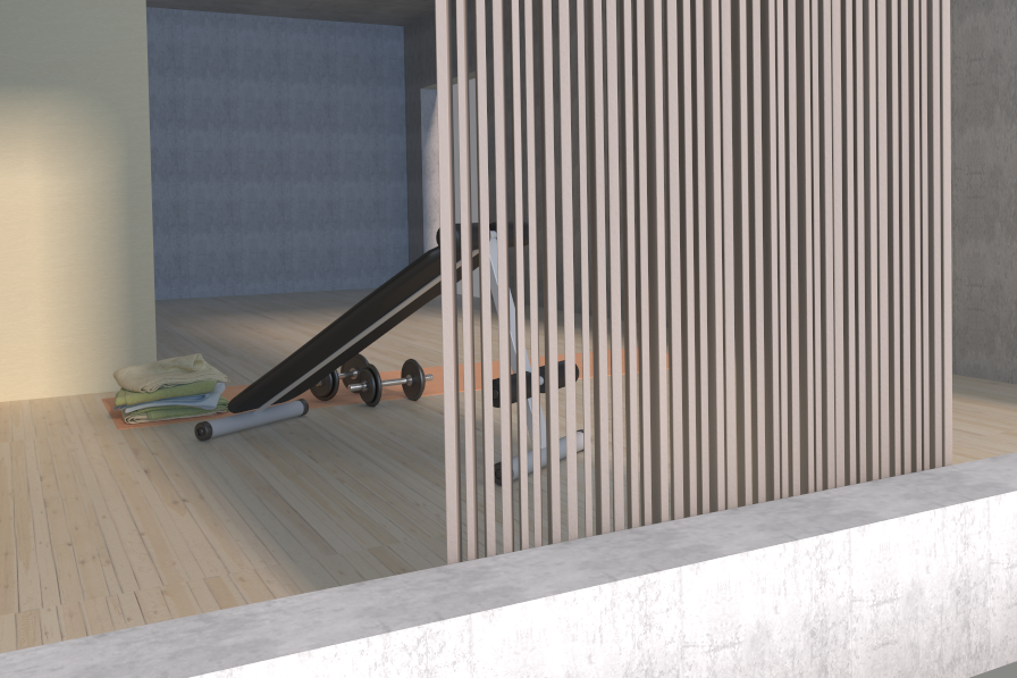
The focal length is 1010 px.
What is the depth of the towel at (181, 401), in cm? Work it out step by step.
Edges: (125, 413), (225, 387)
Actual size ≈ 41.3 cm
Size in the image = √((225 - 125)² + (413 - 387)²) = 103 px
Depth = focal length × actual size / size in the image = 1010 × 41.3 / 103 = 405.0 cm
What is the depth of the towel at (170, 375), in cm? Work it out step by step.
Edges: (115, 380), (214, 367)
Actual size ≈ 39.7 cm
Size in the image = √((214 - 115)² + (380 - 367)²) = 100 px
Depth = focal length × actual size / size in the image = 1010 × 39.7 / 100 = 401.0 cm
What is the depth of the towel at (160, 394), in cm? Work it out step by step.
Edges: (115, 398), (214, 388)
Actual size ≈ 39.7 cm
Size in the image = √((214 - 115)² + (398 - 388)²) = 100 px
Depth = focal length × actual size / size in the image = 1010 × 39.7 / 100 = 401.0 cm
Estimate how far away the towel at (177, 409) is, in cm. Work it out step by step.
Edges: (129, 414), (228, 403)
Actual size ≈ 40.0 cm
Size in the image = √((228 - 129)² + (414 - 403)²) = 100 px
Depth = focal length × actual size / size in the image = 1010 × 40.0 / 100 = 404.0 cm
